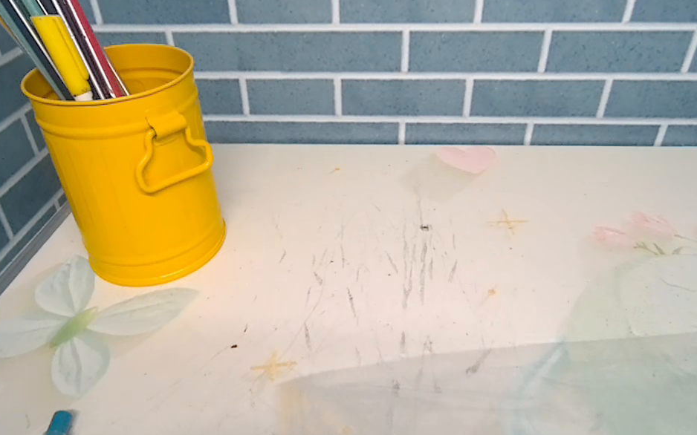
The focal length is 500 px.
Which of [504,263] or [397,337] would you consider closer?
[397,337]

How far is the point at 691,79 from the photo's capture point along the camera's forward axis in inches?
17.97

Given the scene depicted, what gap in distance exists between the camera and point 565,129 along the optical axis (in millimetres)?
493

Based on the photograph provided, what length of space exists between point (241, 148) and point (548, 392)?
13.42 inches

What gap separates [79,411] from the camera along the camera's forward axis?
0.269 m

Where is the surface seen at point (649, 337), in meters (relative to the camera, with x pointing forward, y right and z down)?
(0.291, 0.177, 0.065)

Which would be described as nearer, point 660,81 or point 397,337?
point 397,337

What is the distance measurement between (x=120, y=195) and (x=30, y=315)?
99 millimetres

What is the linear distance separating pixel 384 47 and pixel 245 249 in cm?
22.6

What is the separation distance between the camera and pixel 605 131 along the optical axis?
19.34 inches

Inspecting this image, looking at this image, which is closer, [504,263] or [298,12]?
[504,263]

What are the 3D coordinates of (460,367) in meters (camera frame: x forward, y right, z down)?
(0.280, 0.063, 0.078)

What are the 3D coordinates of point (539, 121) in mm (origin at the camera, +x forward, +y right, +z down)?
(491, 191, -91)

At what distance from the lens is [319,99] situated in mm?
501

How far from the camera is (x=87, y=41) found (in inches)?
11.25

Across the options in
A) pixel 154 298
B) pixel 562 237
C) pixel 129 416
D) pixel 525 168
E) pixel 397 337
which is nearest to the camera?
pixel 129 416

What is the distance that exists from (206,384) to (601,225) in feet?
0.977

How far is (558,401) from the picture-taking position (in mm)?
261

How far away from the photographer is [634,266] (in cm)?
33.9

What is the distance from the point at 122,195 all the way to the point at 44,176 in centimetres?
21.1

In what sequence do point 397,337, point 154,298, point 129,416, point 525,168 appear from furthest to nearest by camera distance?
point 525,168, point 154,298, point 397,337, point 129,416

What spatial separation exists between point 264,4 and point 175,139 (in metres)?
0.204

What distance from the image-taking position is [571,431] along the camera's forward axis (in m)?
0.248
